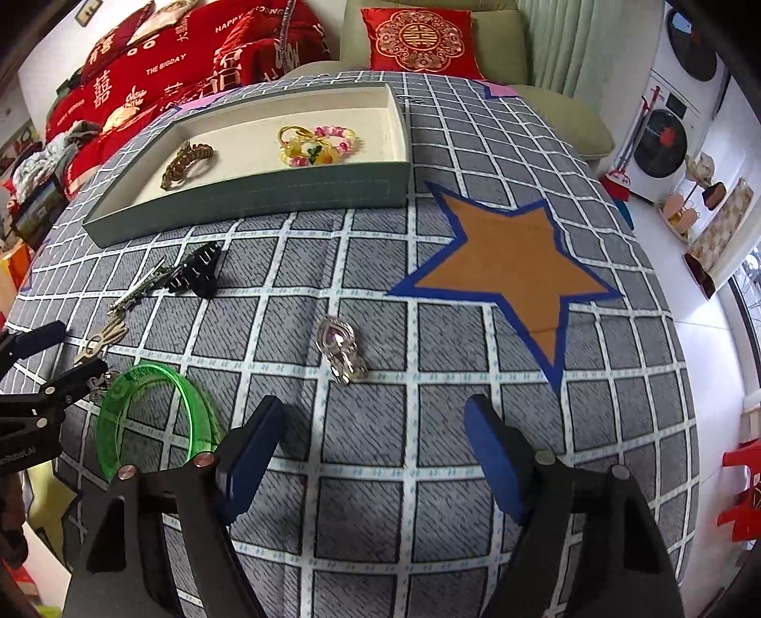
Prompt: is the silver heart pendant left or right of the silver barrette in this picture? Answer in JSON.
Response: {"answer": "right"}

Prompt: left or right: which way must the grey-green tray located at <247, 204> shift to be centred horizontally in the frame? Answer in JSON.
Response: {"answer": "right"}

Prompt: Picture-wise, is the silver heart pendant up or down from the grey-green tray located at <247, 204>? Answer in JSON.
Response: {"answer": "down"}

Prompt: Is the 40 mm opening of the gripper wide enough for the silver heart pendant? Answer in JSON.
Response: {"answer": true}

